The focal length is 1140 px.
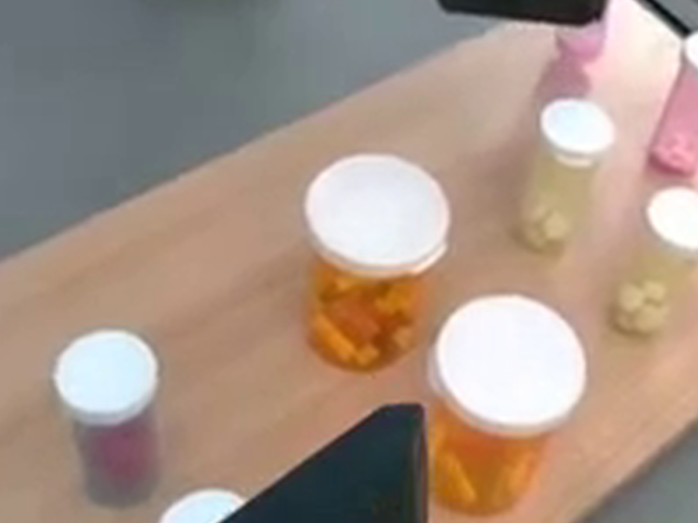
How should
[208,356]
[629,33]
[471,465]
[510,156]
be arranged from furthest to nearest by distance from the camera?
1. [629,33]
2. [510,156]
3. [208,356]
4. [471,465]

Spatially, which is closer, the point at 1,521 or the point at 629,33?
the point at 1,521

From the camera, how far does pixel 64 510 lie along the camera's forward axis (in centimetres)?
36.5

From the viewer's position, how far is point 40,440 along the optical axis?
1.247ft

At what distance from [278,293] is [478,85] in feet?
0.437

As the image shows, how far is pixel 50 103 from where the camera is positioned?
0.525m

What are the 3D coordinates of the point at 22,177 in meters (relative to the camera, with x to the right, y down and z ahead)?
(-0.129, -0.034, 0.498)

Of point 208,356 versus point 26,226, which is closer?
point 208,356

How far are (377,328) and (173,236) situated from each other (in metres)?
0.091

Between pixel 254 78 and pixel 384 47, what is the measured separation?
2.62 inches

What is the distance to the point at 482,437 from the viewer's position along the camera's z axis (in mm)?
332

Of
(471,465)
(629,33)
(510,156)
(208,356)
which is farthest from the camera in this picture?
(629,33)

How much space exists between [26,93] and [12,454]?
0.203m

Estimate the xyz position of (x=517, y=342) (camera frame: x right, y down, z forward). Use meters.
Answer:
(0.050, 0.024, 0.335)

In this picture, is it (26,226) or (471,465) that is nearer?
(471,465)

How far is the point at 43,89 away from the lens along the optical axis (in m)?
0.529

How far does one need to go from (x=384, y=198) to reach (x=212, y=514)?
11.0cm

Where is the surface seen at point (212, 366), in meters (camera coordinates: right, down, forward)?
(-0.044, 0.036, 0.402)

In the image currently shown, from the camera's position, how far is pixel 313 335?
403mm

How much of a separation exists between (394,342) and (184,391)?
71mm

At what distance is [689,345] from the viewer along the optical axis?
1.372 ft

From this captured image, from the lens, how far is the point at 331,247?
35.1 cm

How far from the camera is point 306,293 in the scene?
420 mm
